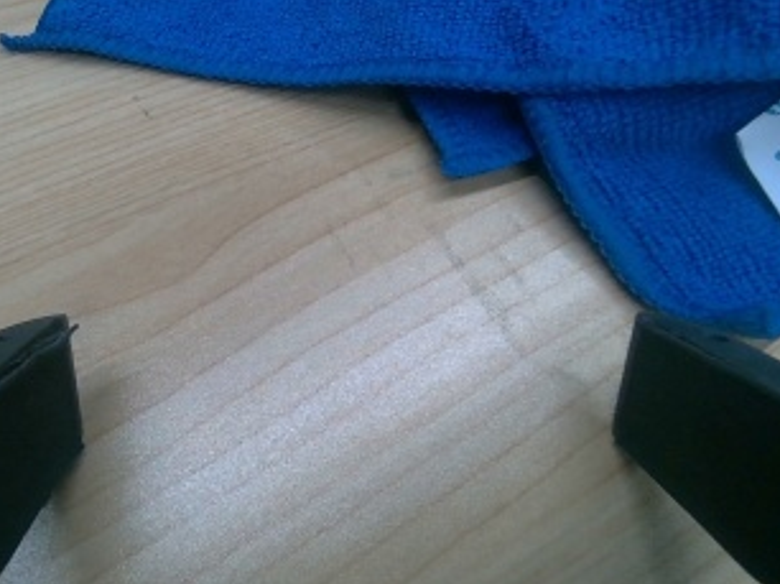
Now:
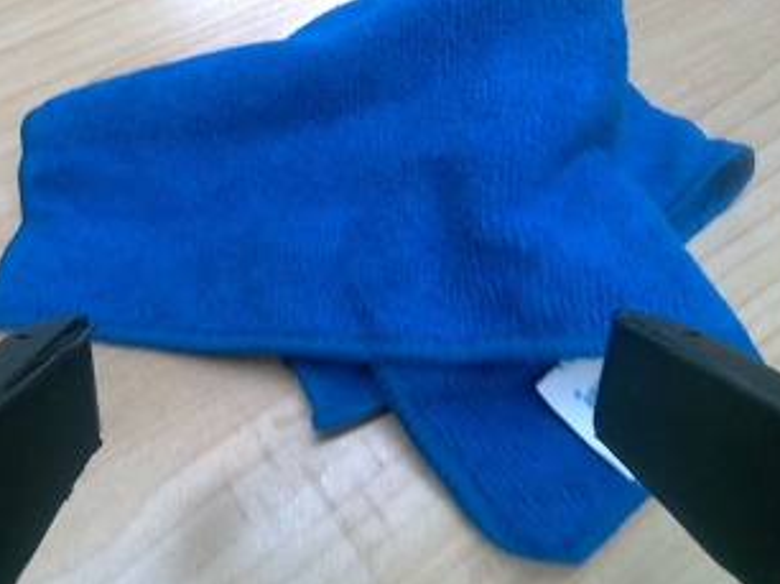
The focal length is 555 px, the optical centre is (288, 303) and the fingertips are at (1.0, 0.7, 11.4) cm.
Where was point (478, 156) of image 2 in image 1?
out of view
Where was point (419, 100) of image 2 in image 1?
out of view
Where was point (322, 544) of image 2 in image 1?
[446, 299]
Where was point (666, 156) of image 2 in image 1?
out of view
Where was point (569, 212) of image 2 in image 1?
out of view
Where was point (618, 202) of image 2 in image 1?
out of view
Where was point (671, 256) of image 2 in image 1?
out of view
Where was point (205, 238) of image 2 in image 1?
out of view
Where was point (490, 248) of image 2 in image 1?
out of view
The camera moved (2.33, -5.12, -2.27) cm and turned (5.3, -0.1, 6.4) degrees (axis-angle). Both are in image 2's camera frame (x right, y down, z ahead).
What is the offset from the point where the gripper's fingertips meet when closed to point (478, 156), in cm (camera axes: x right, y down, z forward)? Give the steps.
Same point in image 1: out of view, so can't triangulate
Estimated depth ≈ 15.6 cm
Right of the camera = (x − centre x) × depth / focal length = (478 − 288) × 15.6 / 555 = 5.3 cm
Down from the camera = (y − centre y) × depth / focal length = (156 − 303) × 15.6 / 555 = -4.1 cm
From the fingertips = (right, down, depth) − fingertips = (5.3, -4.1, 15.6) − (1.0, 0.7, 11.4) = (4.3, -4.8, 4.2) cm
Between the fingers? no
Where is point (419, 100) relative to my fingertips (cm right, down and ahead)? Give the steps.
Same point in image 1: out of view, so can't triangulate
Estimated depth ≈ 16.9 cm
Right of the camera = (x − centre x) × depth / focal length = (419 − 288) × 16.9 / 555 = 4.0 cm
Down from the camera = (y − centre y) × depth / focal length = (100 − 303) × 16.9 / 555 = -6.2 cm
From the fingertips = (right, down, depth) − fingertips = (4.0, -6.2, 16.9) − (1.0, 0.7, 11.4) = (3.0, -6.9, 5.5) cm
Between the fingers? no
